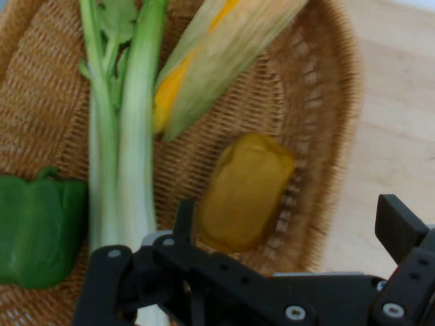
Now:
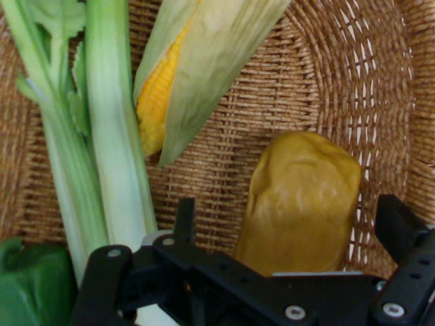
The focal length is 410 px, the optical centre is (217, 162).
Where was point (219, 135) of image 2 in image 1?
[209, 130]
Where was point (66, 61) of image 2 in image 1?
[114, 57]
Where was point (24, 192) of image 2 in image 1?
[65, 142]
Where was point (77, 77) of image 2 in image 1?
[120, 68]
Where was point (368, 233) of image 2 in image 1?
[292, 211]
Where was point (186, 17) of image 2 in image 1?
[197, 44]
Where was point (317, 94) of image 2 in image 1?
[283, 115]
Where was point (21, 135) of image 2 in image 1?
[71, 103]
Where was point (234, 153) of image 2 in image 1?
[218, 144]
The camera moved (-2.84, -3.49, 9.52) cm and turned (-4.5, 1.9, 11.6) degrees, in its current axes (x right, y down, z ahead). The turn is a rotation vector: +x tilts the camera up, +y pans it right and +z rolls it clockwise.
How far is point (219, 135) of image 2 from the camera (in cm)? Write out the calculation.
Match in image 1: (209, 130)
Lens distortion: small
Without the rotation = (209, 130) rotated by (4.5, -1.9, -11.6) degrees = (186, 101)
Shift in y = 101 − 135 = -34 px
Pixels from centre = 101 − 162 = -61 px
Depth = (focal length × move down − pixels from centre × move ahead) / shift = (410 × (-3.49) − (-61) × 9.52) / (-34) = (-1430.9 − (-580.72)) / (-34) = -850.18 / (-34) = 25.0 cm
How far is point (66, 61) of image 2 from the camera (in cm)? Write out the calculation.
Match in image 1: (114, 57)
Lens distortion: small
Without the rotation = (114, 57) rotated by (4.5, -1.9, -11.6) degrees = (74, 46)
Shift in y = 46 − 61 = -15 px
Pixels from centre = 46 − 162 = -116 px
Depth = (focal length × move down − pixels from centre × move ahead) / shift = (410 × (-3.49) − (-116) × 9.52) / (-15) = (-1430.9 − (-1104.32)) / (-15) = -326.58 / (-15) = 21.8 cm
